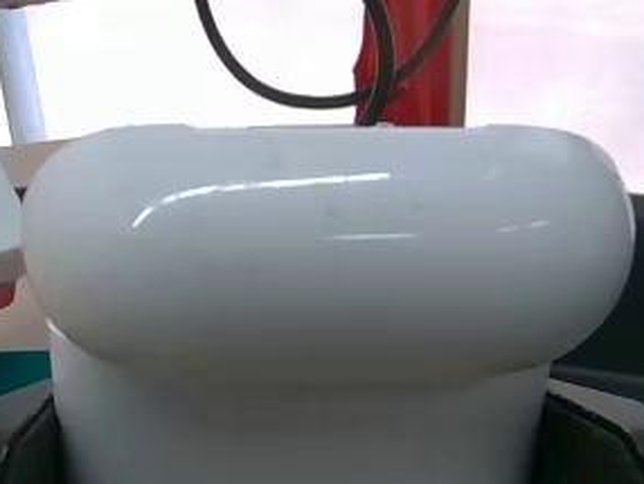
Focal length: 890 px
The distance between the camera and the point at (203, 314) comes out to 73 mm.
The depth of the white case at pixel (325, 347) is 76 mm.
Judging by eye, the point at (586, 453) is 84 mm from the camera.
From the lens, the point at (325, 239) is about 74 mm away.
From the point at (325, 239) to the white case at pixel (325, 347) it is 9 mm.
